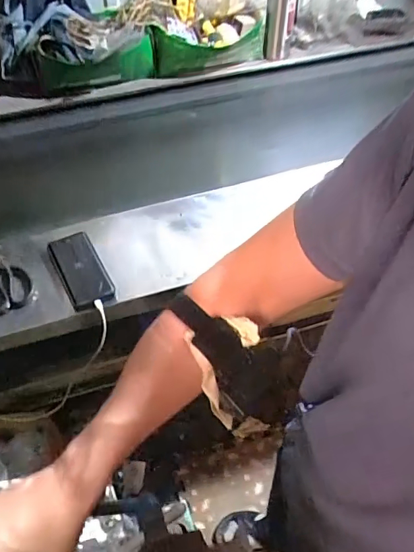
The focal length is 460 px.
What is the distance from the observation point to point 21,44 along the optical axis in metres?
1.143

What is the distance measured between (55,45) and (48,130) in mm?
203

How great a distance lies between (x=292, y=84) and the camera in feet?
4.057

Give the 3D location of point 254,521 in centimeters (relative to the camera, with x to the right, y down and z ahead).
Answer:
(13.6, 71.0, 128.6)

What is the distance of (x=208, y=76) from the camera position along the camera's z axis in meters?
1.245

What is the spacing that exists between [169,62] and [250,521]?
127.9 centimetres

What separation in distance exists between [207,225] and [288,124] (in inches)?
18.27

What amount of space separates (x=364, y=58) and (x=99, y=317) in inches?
36.83

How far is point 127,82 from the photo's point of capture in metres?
1.228

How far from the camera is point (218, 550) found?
409mm

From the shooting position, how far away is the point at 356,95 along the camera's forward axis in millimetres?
1230

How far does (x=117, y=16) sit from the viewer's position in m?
1.205

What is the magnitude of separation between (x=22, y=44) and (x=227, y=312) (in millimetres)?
1027

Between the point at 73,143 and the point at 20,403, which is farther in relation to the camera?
the point at 20,403

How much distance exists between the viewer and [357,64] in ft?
3.967

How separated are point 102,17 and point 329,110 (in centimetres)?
63.0

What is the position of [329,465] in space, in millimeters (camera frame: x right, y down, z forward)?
(104, 160, 383)

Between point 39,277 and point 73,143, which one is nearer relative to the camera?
point 39,277

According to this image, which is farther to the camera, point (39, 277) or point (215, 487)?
point (215, 487)

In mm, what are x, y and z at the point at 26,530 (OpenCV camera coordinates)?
(-145, 204, 349)

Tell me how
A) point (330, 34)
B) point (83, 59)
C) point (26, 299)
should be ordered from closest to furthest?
point (26, 299) < point (83, 59) < point (330, 34)

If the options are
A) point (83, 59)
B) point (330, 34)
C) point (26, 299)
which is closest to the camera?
point (26, 299)

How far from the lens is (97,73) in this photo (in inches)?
47.28
